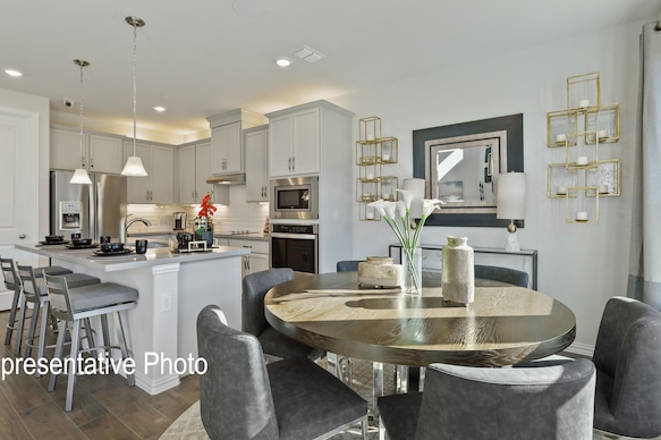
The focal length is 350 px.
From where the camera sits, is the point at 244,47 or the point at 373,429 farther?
the point at 244,47

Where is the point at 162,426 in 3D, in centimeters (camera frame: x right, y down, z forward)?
(-94, 115, 197)

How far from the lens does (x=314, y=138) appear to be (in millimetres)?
3899

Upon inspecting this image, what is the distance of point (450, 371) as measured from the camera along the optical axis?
0.84m

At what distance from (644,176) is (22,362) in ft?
15.6

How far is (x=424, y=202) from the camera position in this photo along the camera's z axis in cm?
169

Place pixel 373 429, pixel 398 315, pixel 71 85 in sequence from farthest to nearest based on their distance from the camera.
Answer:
pixel 71 85, pixel 373 429, pixel 398 315

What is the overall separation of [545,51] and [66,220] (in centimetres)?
566

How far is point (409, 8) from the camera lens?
252 centimetres

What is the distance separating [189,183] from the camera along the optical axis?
595 centimetres

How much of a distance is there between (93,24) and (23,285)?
6.91 ft

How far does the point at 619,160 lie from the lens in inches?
110

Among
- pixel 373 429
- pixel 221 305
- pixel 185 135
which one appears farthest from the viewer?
pixel 185 135

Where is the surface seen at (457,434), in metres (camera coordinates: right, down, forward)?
(0.30, 0.50, 0.85)

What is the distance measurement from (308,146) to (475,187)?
179cm

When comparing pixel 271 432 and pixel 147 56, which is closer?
pixel 271 432

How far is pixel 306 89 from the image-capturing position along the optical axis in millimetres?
4158

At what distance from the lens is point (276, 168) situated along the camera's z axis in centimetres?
428

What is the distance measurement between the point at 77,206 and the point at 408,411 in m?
5.00

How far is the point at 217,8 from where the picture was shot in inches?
98.4

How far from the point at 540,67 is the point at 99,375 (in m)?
4.34

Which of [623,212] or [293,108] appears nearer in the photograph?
[623,212]

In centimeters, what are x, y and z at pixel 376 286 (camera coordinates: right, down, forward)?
(24, 35, 189)
